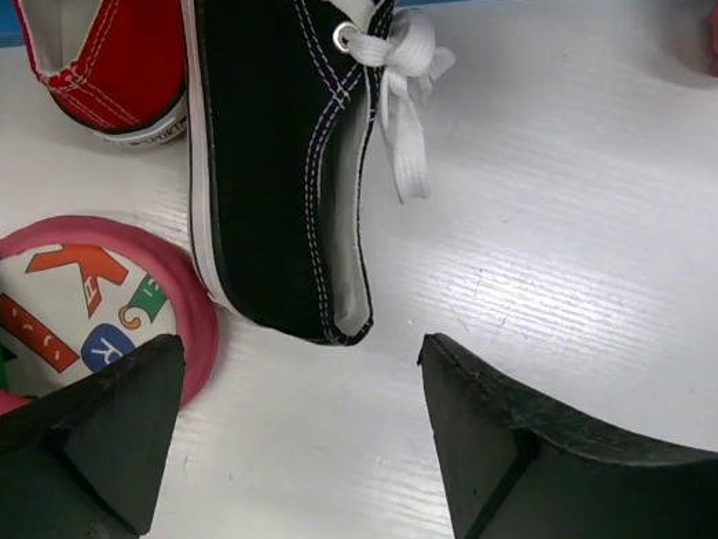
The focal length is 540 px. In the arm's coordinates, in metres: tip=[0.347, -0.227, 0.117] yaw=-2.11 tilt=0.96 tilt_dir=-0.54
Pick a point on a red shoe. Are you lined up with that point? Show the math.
Red shoe: pixel (101, 14)
Going straight down, the gripper lands at: (306, 341)
Offset right in the picture ~ -0.067 m
Offset up in the picture ~ 0.109 m
Picture right, in the arm's axes = (cos(yaw), sin(yaw)) = (cos(-2.11), sin(-2.11)) = (-0.513, -0.858)
Picture up, in the arm's axes = (-sin(yaw), cos(yaw)) = (0.858, -0.513)
Move = offset right * picture right + offset up * picture up = -0.067 * (-0.513, -0.858) + 0.109 * (0.858, -0.513) = (0.128, 0.002) m
New position = tip + move = (0.347, -0.227) + (0.128, 0.002) = (0.475, -0.225) m
Length of the move = sqrt(0.128**2 + 0.002**2) = 0.128 m
Lined up (within 0.02 m)? 0.128 >= 0.02, so no
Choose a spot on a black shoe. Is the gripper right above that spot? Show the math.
Black shoe: pixel (286, 25)
Going straight down, the gripper lands at: (306, 341)
Offset right in the picture ~ -0.006 m
Offset up in the picture ~ 0.105 m
Picture right, in the arm's axes = (cos(yaw), sin(yaw)) = (cos(-2.11), sin(-2.11)) = (-0.513, -0.858)
Picture up, in the arm's axes = (-sin(yaw), cos(yaw)) = (0.858, -0.513)
Move = offset right * picture right + offset up * picture up = -0.006 * (-0.513, -0.858) + 0.105 * (0.858, -0.513) = (0.093, -0.049) m
New position = tip + move = (0.347, -0.227) + (0.093, -0.049) = (0.440, -0.276) m
Length of the move = sqrt(0.093**2 + (-0.049)**2) = 0.105 m
Lined up (within 0.02 m)? 0.105 >= 0.02, so no
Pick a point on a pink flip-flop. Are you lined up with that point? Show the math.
Pink flip-flop: pixel (63, 296)
Going straight down, the gripper lands at: (306, 341)
Offset right in the picture ~ -0.102 m
Offset up in the picture ~ 0.018 m
Picture right, in the arm's axes = (cos(yaw), sin(yaw)) = (cos(-2.11), sin(-2.11)) = (-0.513, -0.858)
Picture up, in the arm's axes = (-sin(yaw), cos(yaw)) = (0.858, -0.513)
Move = offset right * picture right + offset up * picture up = -0.102 * (-0.513, -0.858) + 0.018 * (0.858, -0.513) = (0.068, 0.078) m
New position = tip + move = (0.347, -0.227) + (0.068, 0.078) = (0.415, -0.149) m
Length of the move = sqrt(0.068**2 + 0.078**2) = 0.103 m
Lined up (within 0.02 m)? 0.103 >= 0.02, so no
